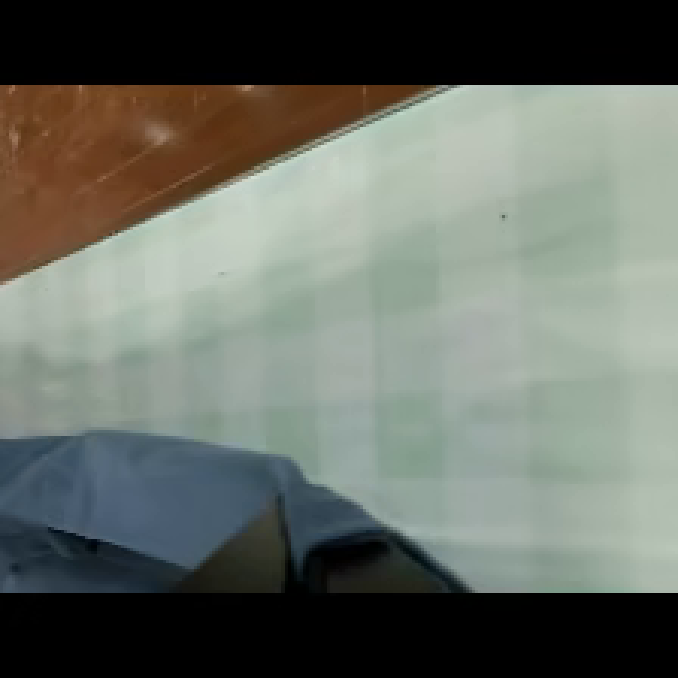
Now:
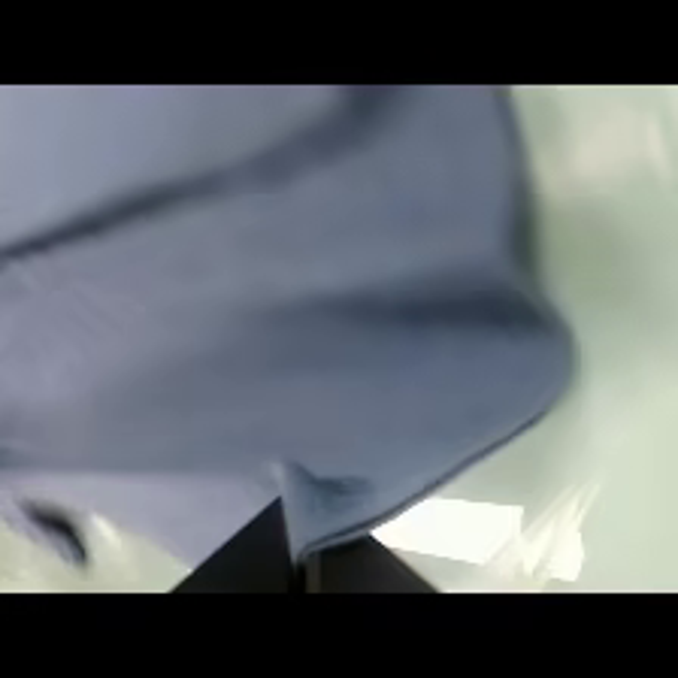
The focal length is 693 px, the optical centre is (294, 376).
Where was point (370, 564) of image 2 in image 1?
on the gripper
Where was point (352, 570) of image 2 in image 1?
on the gripper
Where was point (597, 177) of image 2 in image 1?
out of view
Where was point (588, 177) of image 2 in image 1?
out of view
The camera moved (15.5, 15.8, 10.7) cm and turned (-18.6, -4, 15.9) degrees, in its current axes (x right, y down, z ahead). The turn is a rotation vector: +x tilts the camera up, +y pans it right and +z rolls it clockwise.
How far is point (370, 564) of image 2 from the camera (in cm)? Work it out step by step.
Same point in image 1: it moves with the camera, so can't triangulate
Depth by eye ≈ 14.3 cm
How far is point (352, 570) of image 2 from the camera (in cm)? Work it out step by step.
Same point in image 1: it moves with the camera, so can't triangulate
Depth by eye ≈ 14.0 cm
